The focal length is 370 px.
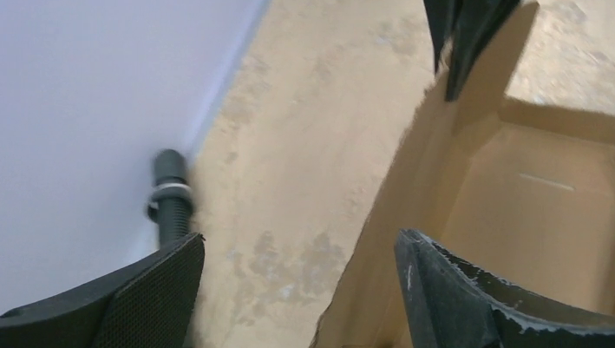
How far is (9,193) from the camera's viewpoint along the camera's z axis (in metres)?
0.443

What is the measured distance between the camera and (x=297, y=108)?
60.6cm

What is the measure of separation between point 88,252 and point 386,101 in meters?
0.479

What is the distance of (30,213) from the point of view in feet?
1.528

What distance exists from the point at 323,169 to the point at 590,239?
0.330 meters

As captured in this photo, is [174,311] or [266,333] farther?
[266,333]

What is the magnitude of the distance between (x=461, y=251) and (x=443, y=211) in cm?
5.0

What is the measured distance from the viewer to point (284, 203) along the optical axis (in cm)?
53.8

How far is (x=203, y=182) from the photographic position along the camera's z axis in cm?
60.9

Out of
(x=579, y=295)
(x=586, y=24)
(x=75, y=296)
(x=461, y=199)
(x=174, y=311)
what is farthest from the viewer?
(x=586, y=24)

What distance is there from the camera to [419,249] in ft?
0.412

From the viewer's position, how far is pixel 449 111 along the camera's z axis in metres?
0.259

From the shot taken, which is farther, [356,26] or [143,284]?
[356,26]

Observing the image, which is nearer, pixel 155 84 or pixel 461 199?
pixel 461 199

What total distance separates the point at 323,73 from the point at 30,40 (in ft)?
1.275

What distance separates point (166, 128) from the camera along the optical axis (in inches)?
24.66

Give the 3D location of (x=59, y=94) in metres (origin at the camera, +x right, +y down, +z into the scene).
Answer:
(-0.308, -0.099, 0.474)

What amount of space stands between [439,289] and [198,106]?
2.092ft

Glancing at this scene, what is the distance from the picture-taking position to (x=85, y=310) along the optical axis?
2.97 inches

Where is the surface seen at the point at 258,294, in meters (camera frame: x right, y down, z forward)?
(-0.064, 0.159, 0.493)

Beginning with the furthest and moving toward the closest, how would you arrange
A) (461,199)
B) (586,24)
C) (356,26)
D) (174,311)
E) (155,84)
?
(356,26) > (155,84) > (586,24) > (461,199) > (174,311)

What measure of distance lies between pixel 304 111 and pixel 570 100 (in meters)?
0.366

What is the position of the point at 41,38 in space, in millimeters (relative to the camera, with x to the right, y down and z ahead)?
(-312, -159, 448)
